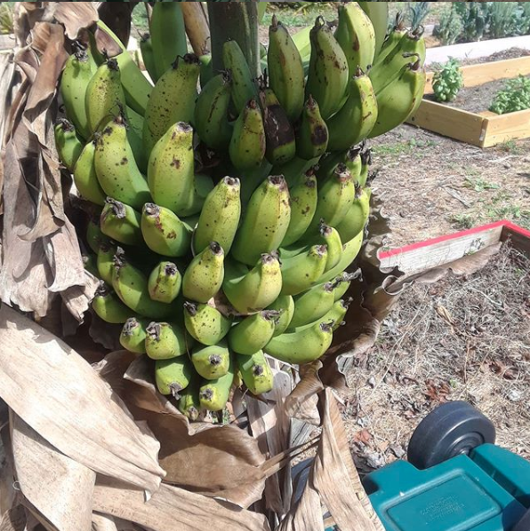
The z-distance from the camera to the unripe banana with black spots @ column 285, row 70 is 4 feet.
